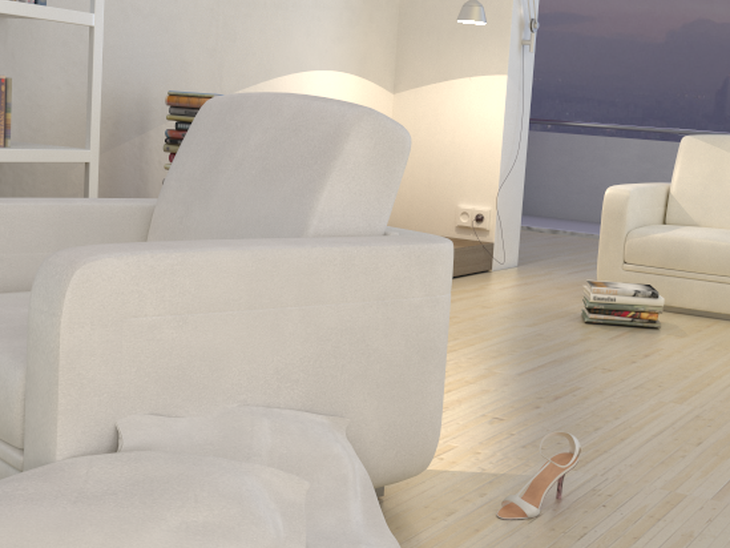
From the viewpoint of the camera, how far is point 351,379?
231cm

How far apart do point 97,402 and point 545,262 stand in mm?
5411

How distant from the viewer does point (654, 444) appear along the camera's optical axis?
313 centimetres

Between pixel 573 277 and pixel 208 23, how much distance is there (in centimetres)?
250

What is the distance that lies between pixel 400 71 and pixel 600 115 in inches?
269

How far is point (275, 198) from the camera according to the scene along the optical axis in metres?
2.48

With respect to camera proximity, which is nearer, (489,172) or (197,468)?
(197,468)

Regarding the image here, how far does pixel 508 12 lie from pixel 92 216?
160 inches

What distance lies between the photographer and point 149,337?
202 cm

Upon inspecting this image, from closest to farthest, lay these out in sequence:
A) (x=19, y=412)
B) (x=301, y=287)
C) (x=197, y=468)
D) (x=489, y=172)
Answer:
(x=197, y=468) < (x=19, y=412) < (x=301, y=287) < (x=489, y=172)

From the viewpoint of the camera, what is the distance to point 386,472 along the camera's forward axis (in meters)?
2.43

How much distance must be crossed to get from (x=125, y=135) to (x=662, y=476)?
2939 mm

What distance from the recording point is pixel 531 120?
10.3 meters

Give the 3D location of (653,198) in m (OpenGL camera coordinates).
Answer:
(1.45, 0.38, -5.85)

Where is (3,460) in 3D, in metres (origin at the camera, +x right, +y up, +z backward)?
(-0.63, -0.33, -2.13)

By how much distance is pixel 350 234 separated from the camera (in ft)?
7.99

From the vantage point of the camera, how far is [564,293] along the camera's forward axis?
5894 mm

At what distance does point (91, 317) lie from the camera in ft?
6.39

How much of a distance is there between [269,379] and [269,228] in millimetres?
402

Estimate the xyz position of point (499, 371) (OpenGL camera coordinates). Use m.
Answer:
(0.45, -0.33, -3.94)

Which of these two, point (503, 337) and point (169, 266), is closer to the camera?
point (169, 266)

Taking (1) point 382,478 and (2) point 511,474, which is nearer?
(1) point 382,478

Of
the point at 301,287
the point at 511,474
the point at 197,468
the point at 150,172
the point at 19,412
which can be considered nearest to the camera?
the point at 197,468
